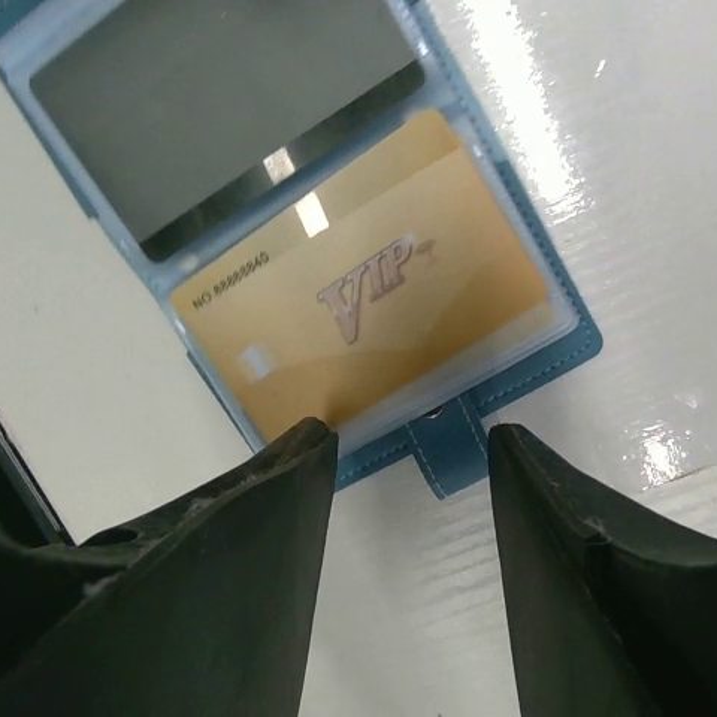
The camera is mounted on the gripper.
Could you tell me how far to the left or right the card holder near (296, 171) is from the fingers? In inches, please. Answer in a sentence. The off-center distance of the card holder near (296, 171) from the gripper centerline is 1.2 inches left.
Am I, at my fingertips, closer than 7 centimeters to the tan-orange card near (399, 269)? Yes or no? yes
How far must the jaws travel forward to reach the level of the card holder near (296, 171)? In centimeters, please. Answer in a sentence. Looking down the gripper's axis, the fingertips are behind the card holder near (296, 171) by 5.0 centimeters.
